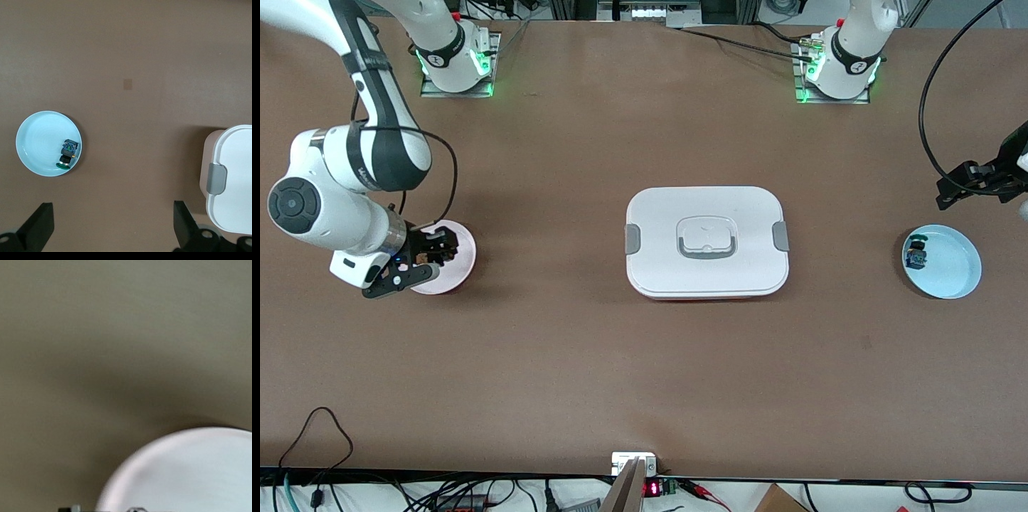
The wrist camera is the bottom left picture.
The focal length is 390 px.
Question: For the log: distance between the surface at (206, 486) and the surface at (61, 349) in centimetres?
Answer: Somewhere around 15.8 centimetres.

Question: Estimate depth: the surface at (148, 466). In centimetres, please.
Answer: 30.7 centimetres.

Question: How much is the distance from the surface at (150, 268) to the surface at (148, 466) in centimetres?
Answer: Close to 14.9 centimetres.

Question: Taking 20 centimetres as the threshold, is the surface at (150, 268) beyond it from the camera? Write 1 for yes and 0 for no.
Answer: 1

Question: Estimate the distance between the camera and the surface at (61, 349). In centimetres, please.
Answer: Its depth is about 30.8 centimetres.

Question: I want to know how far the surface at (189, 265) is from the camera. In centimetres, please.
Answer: 29.0 centimetres, roughly.

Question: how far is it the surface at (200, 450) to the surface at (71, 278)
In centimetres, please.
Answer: roughly 16.4 centimetres

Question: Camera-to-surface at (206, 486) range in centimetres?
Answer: Estimated at 30.8 centimetres.

